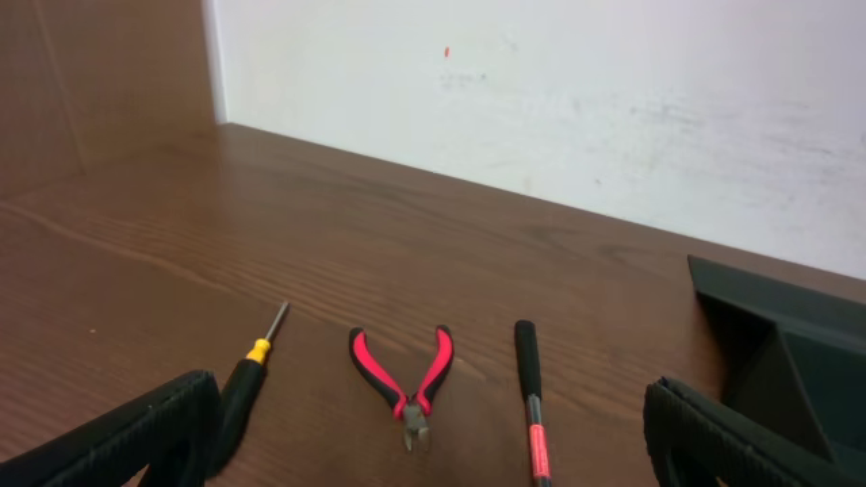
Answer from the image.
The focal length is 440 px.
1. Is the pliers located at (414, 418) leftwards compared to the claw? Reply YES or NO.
YES
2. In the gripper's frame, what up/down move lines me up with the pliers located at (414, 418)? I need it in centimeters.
The up/down move of the end effector in its own frame that lines it up with the pliers located at (414, 418) is 15.0 cm down.
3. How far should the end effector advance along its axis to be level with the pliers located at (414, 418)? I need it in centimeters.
Ignoring sideways offset, the pliers located at (414, 418) is ahead of the fingertips along the approach axis by 13.1 cm.
